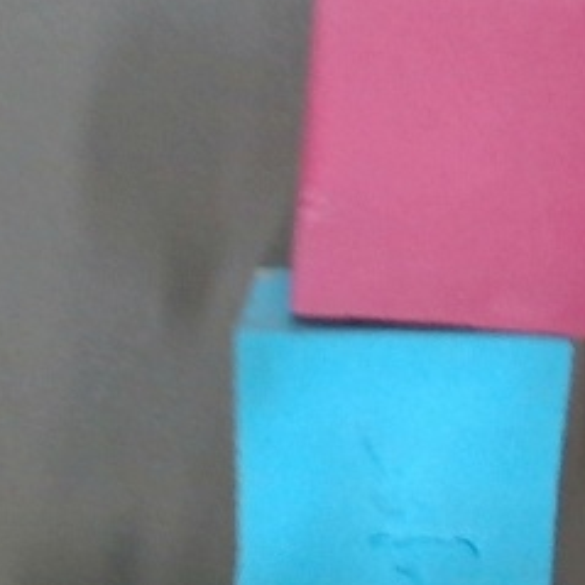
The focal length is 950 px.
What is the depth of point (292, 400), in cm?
15.8
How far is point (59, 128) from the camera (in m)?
0.214
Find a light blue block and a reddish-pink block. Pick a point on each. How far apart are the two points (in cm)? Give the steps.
Light blue block: at (395, 451), depth ≈ 16.0 cm
Reddish-pink block: at (476, 108), depth ≈ 15.3 cm
Offset across the image ≈ 5.8 cm
Depth offset = 16.0 - 15.3 = 0.7 cm
Total distance = √(offset across the image² + depth offset²) = √(5.8² + 0.7²) = 5.8 cm
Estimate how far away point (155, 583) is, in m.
0.240
